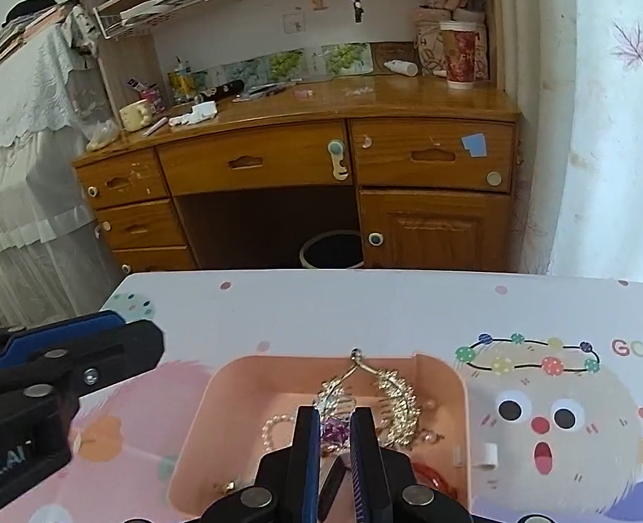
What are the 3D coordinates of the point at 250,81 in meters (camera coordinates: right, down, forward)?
(-0.254, -0.657, 1.300)

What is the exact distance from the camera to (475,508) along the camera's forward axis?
0.652 ft

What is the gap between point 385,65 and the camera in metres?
1.146

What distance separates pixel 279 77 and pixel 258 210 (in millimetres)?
482

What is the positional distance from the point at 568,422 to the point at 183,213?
1024mm

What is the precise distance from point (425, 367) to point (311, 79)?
46.86 inches

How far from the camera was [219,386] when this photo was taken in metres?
0.268

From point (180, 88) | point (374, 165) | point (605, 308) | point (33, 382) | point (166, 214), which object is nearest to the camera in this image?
point (33, 382)

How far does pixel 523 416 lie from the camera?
246mm

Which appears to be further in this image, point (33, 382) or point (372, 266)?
point (372, 266)

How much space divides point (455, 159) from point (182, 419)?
69.8 cm

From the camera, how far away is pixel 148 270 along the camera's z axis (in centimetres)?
119.2

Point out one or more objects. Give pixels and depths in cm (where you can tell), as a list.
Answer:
- red bangle (433, 477)
- purple stone (334, 434): 23.7 cm

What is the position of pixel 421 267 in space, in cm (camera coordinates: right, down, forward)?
(24.2, 1.2, 93.4)

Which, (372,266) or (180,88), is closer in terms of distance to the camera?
(372,266)

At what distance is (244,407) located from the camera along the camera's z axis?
28.4cm

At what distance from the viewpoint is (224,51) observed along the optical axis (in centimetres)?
124.5

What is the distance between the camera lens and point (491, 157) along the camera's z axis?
73.2cm
